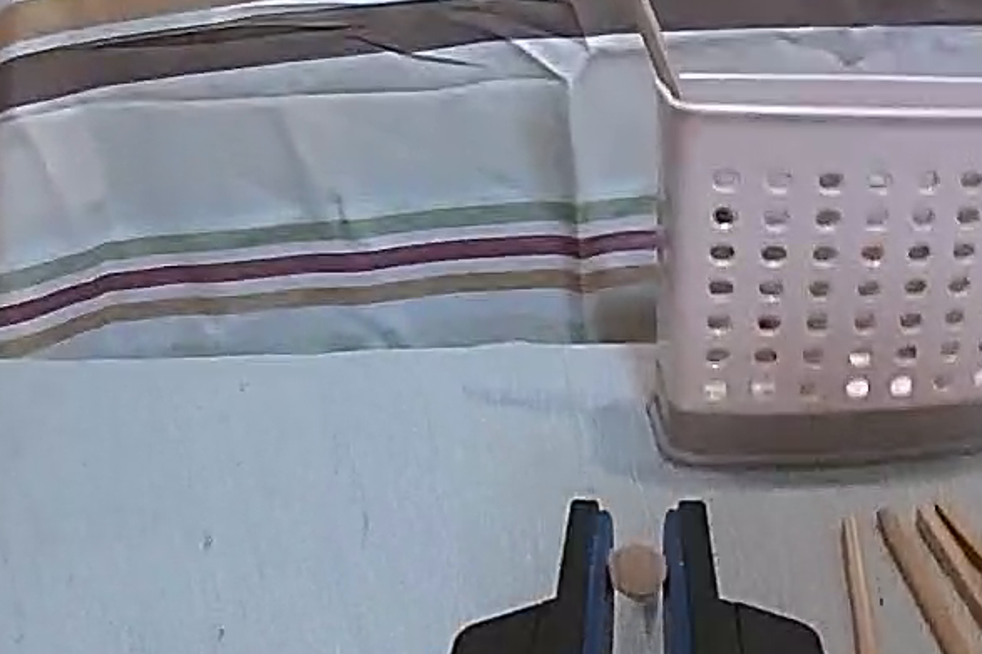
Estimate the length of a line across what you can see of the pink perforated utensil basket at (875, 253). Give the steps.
True span: about 15.6 cm
Opposite edges: (879, 458), (885, 77)
Span in the image = sqrt((885 - 879)^2 + (458 - 77)^2) = 381 px
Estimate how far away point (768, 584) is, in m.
0.336
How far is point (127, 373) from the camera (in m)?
0.463
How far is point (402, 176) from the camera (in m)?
0.571
